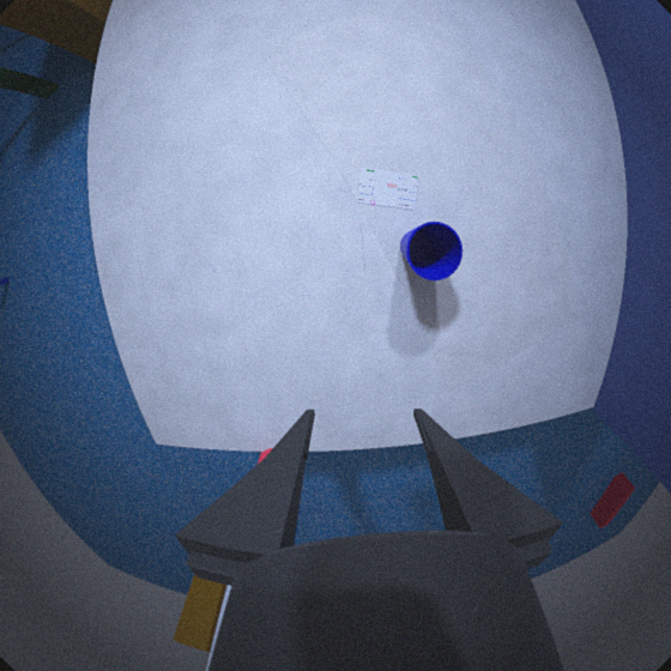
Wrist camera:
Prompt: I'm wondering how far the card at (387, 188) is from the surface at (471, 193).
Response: roughly 135 millimeters

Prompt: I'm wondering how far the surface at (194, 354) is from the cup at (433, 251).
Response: roughly 440 millimeters

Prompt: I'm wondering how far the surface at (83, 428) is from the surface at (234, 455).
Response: roughly 1266 millimeters

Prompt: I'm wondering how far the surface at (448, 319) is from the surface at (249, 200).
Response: roughly 366 millimeters

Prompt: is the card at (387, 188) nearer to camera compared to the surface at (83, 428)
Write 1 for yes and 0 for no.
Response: 1

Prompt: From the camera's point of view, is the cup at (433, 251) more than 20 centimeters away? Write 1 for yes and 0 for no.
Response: 1

